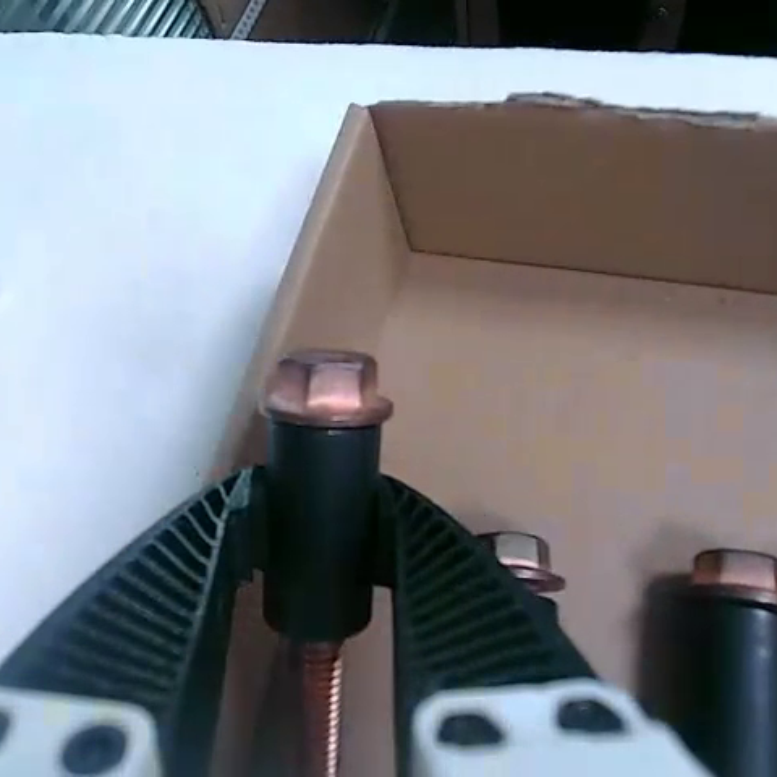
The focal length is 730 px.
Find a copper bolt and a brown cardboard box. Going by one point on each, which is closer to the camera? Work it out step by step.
Copper bolt: at (520, 551), depth ≈ 14.7 cm
Brown cardboard box: at (593, 292), depth ≈ 18.7 cm
Depths: 14.7 < 18.7
Closer to the camera: copper bolt
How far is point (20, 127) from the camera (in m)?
0.281
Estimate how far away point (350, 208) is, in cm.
16.3
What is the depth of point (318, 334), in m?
0.161
